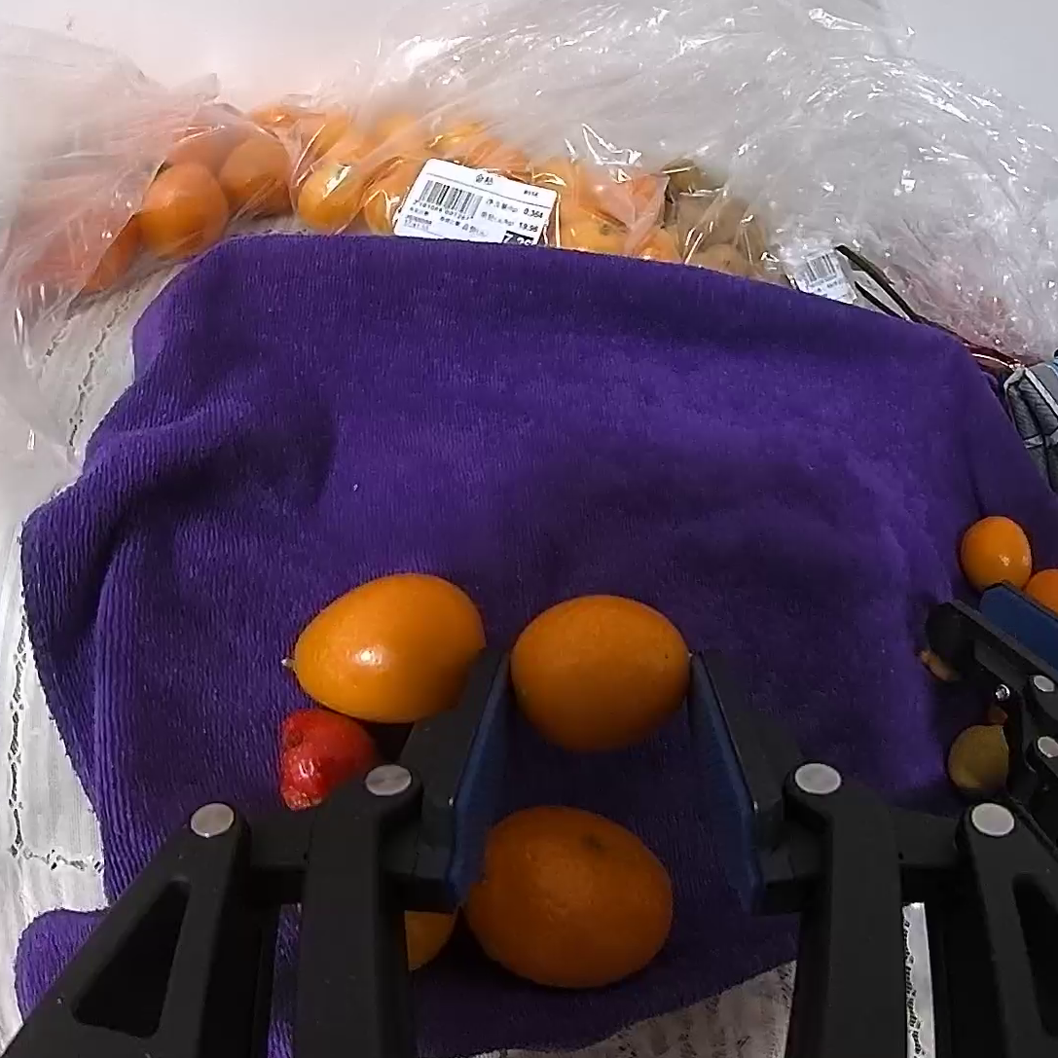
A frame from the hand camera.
> If I stand where the camera is, which way do I move my hand to go from the small red fruit seen at column 324, row 755 to the orange kumquat, left or right?
a: left b: right
b: right
> Suppose two grippers wait at opposite side edges of the image. Which one, right or left, has the longer reach to the small red fruit seen at column 324, row 755?
a: left b: right
b: right
